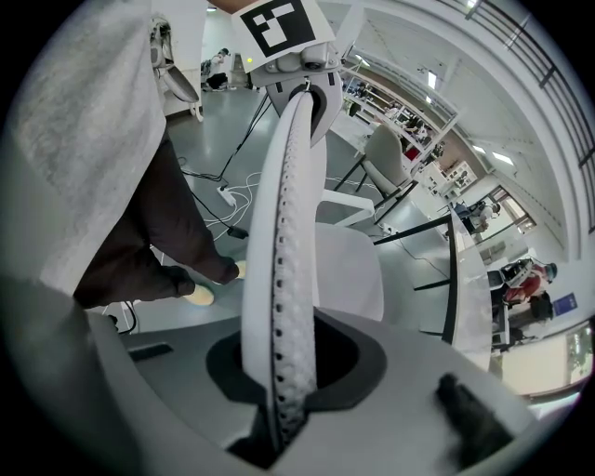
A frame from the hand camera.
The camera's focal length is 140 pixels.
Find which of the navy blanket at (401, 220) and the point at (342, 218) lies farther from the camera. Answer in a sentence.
The camera can't see the navy blanket from here.

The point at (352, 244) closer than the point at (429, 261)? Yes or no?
Yes

